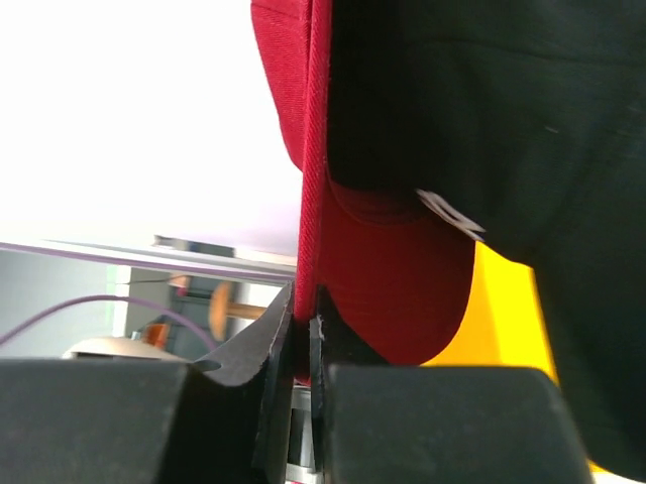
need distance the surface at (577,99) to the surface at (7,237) ~78.5 cm
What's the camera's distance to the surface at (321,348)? ~8.7 cm
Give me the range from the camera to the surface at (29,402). ~3.1 cm
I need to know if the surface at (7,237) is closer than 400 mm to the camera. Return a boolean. False
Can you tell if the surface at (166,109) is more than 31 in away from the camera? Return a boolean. False
